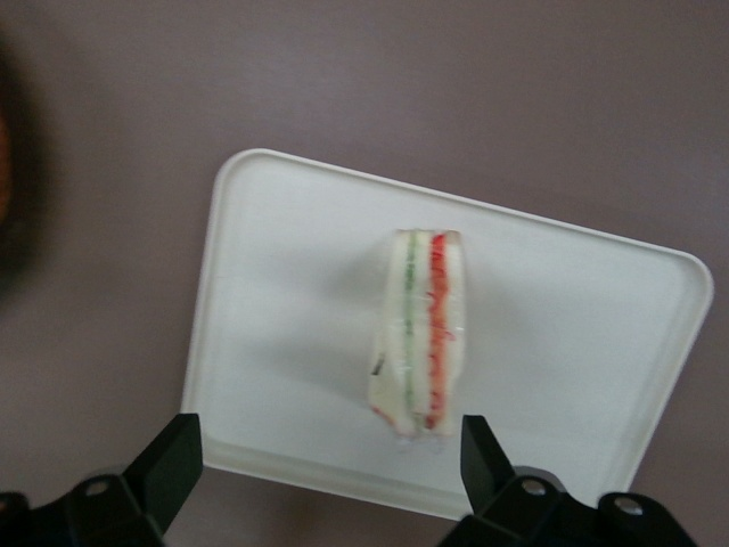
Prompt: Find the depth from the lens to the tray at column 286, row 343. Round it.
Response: 0.36 metres

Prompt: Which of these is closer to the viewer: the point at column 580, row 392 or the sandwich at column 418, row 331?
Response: the sandwich at column 418, row 331

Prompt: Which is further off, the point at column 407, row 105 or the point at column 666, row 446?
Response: the point at column 666, row 446

